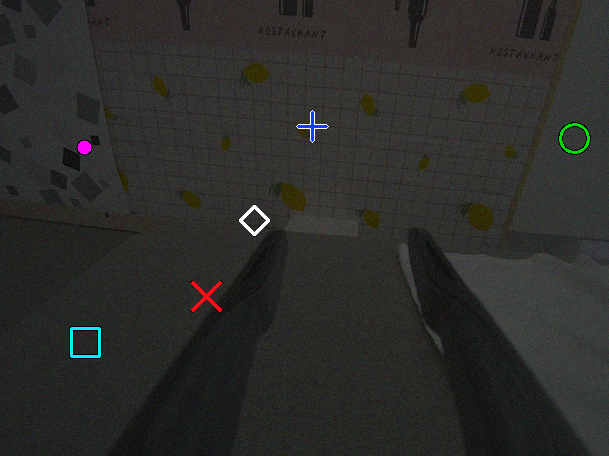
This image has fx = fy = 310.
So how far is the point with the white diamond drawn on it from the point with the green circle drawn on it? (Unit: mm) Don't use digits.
one thousand ninety-six millimetres
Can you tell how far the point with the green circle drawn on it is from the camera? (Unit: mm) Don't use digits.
eight hundred ninety-eight millimetres
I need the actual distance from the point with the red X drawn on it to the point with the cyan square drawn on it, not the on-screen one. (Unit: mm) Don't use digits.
one hundred thirteen millimetres
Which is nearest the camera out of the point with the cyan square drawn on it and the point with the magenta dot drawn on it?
the point with the cyan square drawn on it
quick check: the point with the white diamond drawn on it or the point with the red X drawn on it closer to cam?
the point with the red X drawn on it
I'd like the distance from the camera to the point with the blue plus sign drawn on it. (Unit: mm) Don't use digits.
eight hundred eighty-seven millimetres
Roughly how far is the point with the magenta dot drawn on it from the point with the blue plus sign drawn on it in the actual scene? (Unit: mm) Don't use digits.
seven hundred sixty-two millimetres
